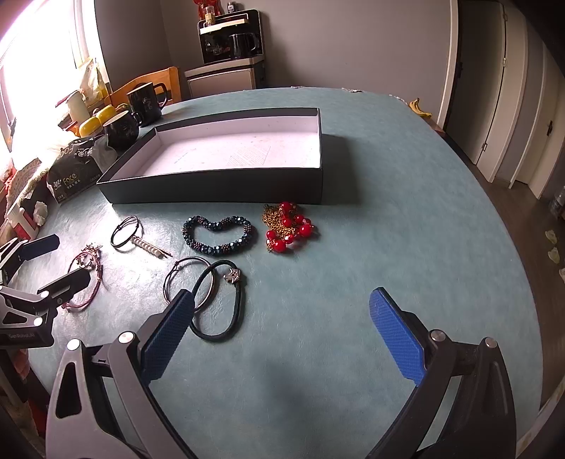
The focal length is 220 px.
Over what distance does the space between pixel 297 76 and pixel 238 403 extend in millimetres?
1568

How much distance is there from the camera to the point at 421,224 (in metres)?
0.181

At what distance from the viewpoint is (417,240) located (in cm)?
16.9

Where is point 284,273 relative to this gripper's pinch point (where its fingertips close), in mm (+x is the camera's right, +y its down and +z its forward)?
(3, -5, 33)

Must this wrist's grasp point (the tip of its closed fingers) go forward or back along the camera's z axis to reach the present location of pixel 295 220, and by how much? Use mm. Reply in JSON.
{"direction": "forward", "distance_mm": 60}

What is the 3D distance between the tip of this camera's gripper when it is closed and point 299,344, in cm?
3.8

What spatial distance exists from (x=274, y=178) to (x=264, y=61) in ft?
4.637

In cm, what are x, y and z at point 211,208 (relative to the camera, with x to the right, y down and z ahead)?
(-7.0, -2.4, 21.7)

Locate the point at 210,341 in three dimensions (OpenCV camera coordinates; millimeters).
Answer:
(-47, 75, 131)

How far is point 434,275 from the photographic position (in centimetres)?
14.6

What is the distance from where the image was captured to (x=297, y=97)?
17.81 inches

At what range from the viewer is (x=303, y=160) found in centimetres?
25.5

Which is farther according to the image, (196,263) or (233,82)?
(233,82)

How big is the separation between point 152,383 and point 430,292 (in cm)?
22.2

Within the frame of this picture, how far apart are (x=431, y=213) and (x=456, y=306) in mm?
105

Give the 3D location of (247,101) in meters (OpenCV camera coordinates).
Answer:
(-0.080, -0.325, 0.468)

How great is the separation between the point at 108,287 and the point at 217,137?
0.275 metres

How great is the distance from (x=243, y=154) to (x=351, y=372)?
272 millimetres

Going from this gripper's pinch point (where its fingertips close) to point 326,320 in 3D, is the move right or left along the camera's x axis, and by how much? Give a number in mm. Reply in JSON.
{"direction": "right", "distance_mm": 31}

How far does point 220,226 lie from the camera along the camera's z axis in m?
0.194

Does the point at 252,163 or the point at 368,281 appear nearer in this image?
the point at 368,281

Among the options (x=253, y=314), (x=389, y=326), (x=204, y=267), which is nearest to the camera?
(x=389, y=326)

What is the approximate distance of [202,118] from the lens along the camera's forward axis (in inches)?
12.18

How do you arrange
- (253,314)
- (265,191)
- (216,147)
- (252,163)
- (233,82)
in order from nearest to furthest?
(253,314) < (265,191) < (252,163) < (216,147) < (233,82)

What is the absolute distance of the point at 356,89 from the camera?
116.6 centimetres

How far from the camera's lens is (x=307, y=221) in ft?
0.608

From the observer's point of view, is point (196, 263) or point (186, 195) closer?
point (196, 263)
